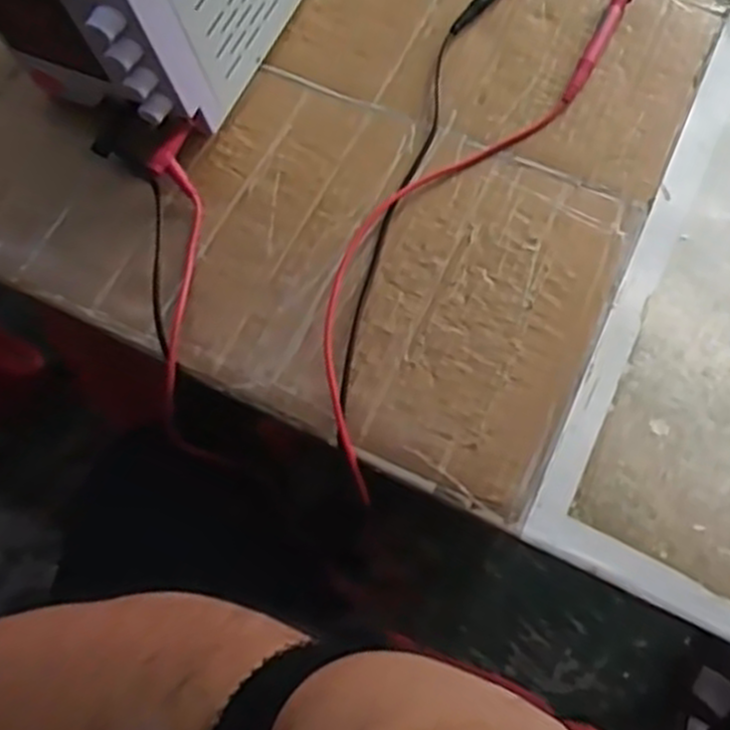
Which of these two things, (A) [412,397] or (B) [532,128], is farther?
(B) [532,128]

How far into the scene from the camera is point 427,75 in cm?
50.3

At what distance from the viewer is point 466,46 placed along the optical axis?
1.664ft

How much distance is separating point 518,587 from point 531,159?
2.552 ft

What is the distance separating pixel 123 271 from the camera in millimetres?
478

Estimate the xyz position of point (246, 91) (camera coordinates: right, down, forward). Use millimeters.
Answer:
(-77, -179, 511)

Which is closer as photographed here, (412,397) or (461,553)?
(412,397)

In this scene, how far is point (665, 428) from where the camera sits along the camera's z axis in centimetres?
41.5

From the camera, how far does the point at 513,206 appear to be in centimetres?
46.6

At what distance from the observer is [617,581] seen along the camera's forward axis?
0.398m

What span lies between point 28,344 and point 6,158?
78.5 cm

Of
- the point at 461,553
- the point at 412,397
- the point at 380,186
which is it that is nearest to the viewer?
the point at 412,397

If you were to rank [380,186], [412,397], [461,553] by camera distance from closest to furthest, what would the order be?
[412,397] → [380,186] → [461,553]

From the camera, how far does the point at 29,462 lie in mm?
1290

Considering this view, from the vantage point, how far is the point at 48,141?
51.6 cm

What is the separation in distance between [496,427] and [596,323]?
81 mm

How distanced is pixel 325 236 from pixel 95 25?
6.50 inches

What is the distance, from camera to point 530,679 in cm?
107.1

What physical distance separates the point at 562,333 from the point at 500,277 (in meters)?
0.048

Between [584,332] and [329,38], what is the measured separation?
267 mm

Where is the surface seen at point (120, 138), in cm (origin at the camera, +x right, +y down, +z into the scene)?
(-14.7, -13.9, 49.0)

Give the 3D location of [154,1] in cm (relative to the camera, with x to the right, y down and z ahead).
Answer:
(-10.6, -18.4, 39.3)

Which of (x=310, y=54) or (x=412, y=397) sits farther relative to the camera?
(x=310, y=54)
